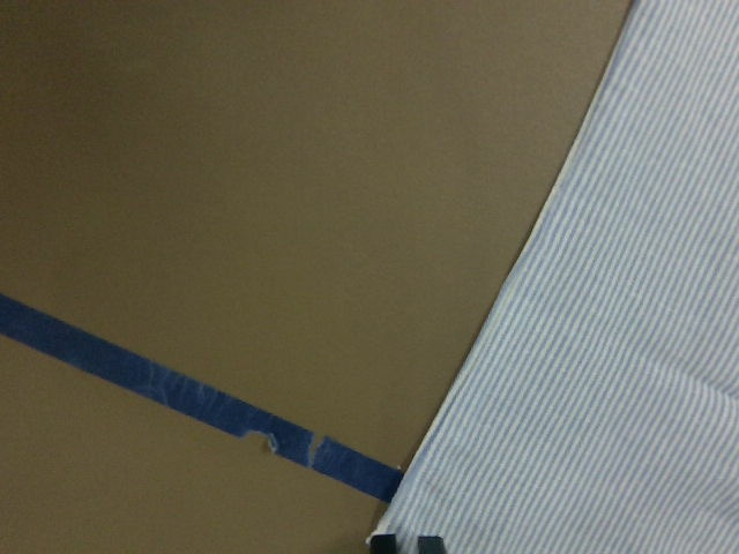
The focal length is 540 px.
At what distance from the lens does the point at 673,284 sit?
0.17m

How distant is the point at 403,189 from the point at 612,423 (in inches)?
3.81

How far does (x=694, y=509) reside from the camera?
0.17 m

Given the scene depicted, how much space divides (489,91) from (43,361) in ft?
0.49

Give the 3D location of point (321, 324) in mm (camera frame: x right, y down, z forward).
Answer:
(-14, 13, 156)

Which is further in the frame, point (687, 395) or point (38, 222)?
point (687, 395)

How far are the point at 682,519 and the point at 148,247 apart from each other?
183 mm

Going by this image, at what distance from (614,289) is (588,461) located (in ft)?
0.18

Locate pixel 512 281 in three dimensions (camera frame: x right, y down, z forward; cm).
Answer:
(4.3, 0.0, 16.2)

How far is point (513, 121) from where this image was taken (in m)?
0.16

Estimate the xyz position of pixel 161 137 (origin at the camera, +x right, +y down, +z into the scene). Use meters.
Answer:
(-0.058, -0.040, 0.149)

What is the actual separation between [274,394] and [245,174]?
0.06 metres

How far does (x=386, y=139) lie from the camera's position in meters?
0.16

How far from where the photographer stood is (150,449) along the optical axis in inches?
5.97

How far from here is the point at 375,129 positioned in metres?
0.16

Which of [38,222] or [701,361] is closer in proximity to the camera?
[38,222]

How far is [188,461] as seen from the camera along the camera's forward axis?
15.3 cm

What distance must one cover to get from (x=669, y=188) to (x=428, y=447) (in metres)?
0.11

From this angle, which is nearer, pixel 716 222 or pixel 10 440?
pixel 10 440

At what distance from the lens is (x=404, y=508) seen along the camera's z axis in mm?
159

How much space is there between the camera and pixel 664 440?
6.60 inches
